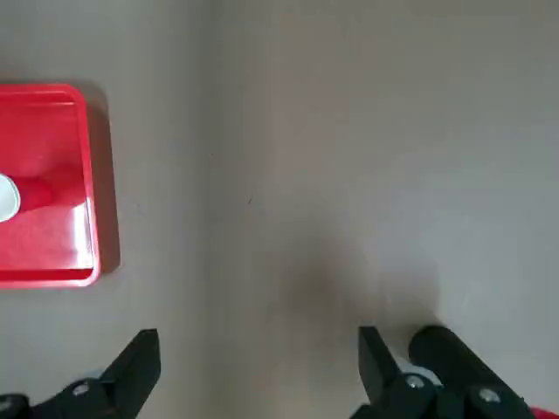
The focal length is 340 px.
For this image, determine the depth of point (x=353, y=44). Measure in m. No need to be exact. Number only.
0.54

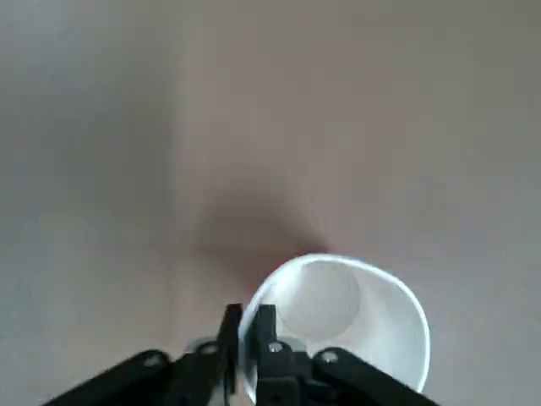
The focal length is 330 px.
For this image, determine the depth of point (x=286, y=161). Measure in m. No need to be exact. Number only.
0.21

